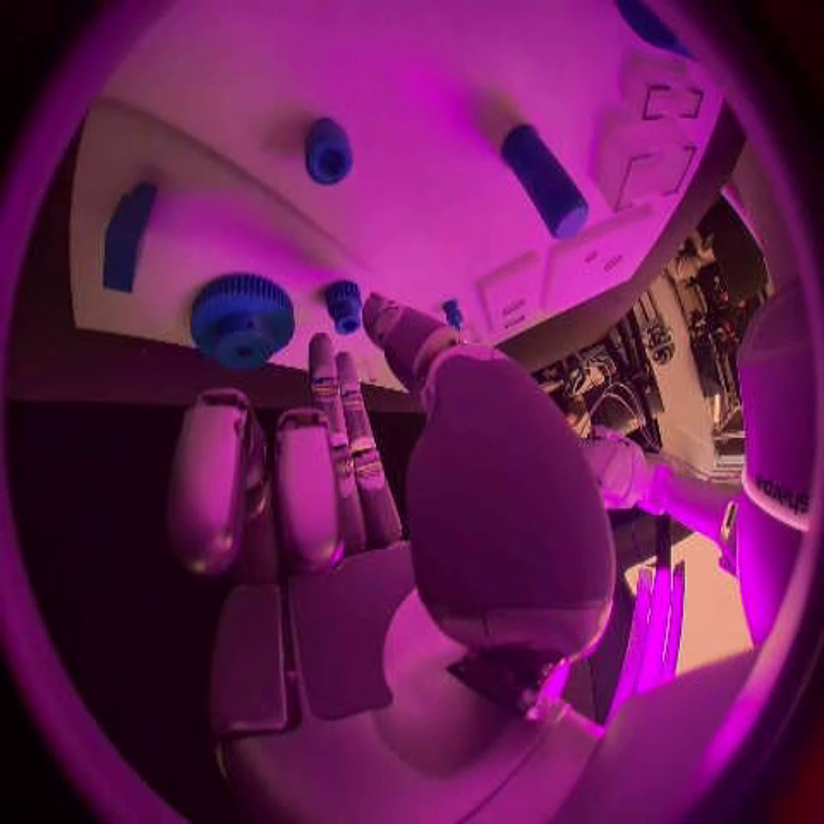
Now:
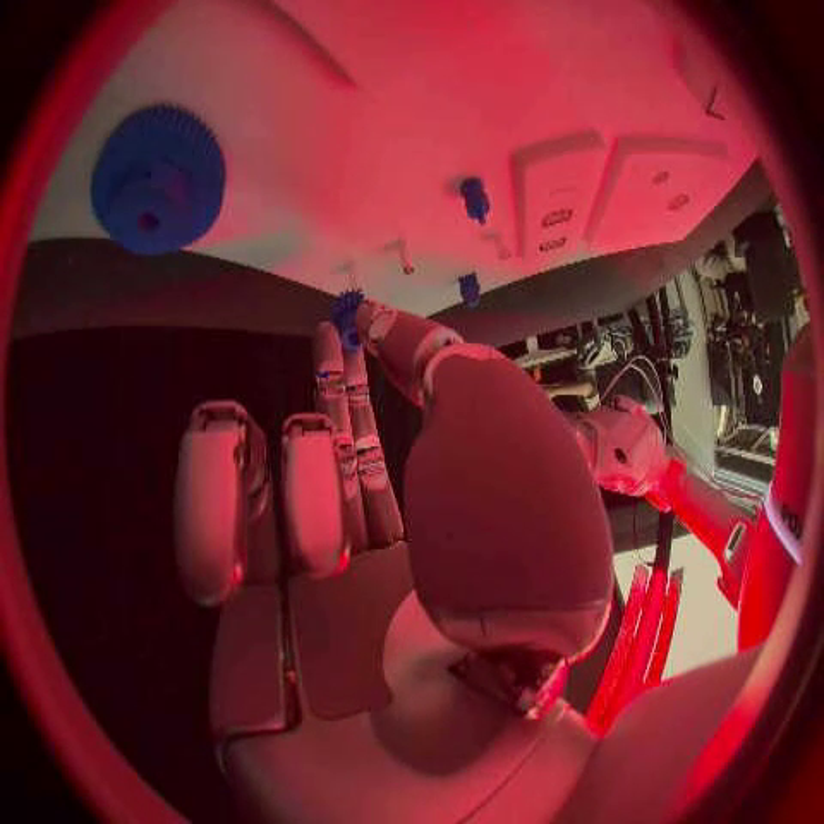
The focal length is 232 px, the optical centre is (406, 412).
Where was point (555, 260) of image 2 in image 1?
[519, 328]
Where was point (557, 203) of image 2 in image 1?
[512, 299]
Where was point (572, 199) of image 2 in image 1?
[523, 295]
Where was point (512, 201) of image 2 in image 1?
[479, 306]
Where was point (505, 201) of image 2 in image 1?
[474, 308]
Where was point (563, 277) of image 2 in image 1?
[532, 335]
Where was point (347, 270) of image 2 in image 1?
[363, 367]
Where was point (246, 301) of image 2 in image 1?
[282, 391]
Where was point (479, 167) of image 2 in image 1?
[454, 295]
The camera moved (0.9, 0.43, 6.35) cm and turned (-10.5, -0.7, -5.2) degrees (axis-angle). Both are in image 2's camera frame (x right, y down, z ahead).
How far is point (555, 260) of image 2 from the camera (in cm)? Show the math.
Match in image 1: (519, 328)
Lens distortion: too large to triangulate
Depth by eye ≈ 19.5 cm
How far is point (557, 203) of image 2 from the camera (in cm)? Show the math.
Match in image 1: (512, 299)
Lens distortion: too large to triangulate
Depth by eye ≈ 11.1 cm
